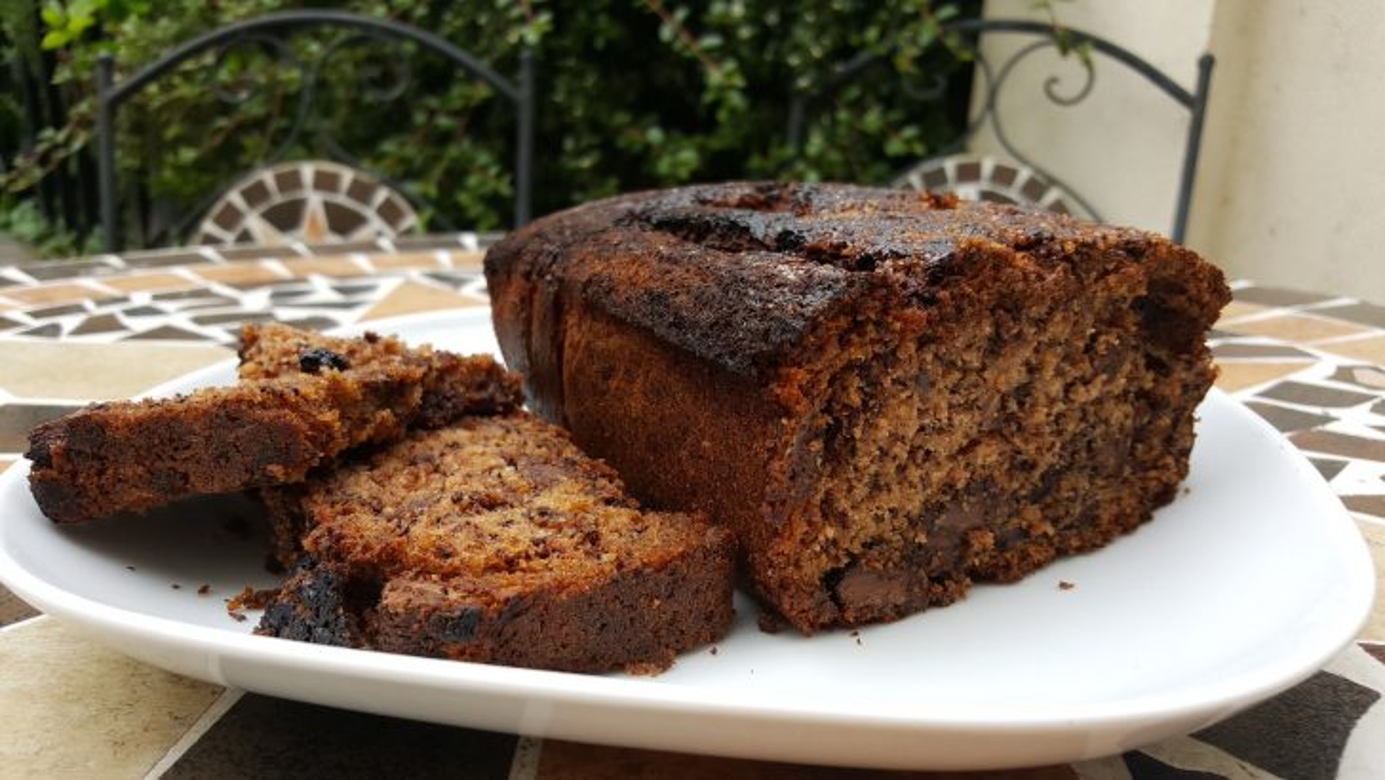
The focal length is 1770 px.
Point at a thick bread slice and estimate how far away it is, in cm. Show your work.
Location: (499, 558)
Endpoints: (271, 505), (731, 577)
Size in the image = sqrt((731 - 271)^2 + (577 - 505)^2) = 466 px
Real size ≈ 9.9 cm
Depth = focal length * real size / size in the image = 1770 * 9.9 / 466 = 37.6 cm
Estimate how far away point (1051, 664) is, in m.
0.382
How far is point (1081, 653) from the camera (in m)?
0.385
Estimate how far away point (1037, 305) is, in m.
0.416
